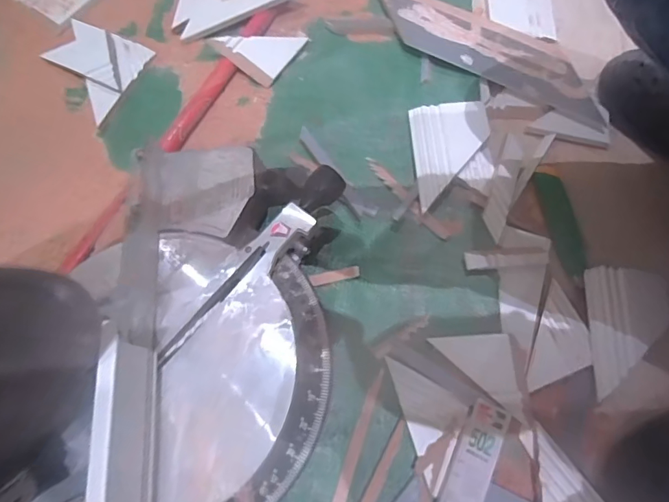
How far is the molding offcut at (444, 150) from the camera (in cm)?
58.4
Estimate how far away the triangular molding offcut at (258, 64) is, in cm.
62.7
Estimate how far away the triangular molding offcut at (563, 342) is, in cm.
50.5
